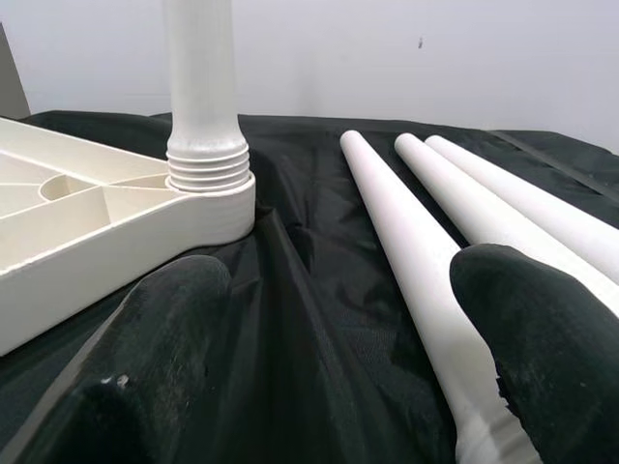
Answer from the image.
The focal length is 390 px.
**Question:** ok so the point at (326,113) and the point at (562,239), which one is further away from the camera in this shot
**Answer:** point at (326,113)

**Question:** How far away does the point at (610,291) sit from the point where this was shot (meters)?
**Answer:** 0.149

**Question:** Range to the point at (446,74) (meters)?
**Answer:** 0.519

**Question:** What's the distance from my viewpoint to the point at (557,179) (meters)?
**Answer:** 0.360

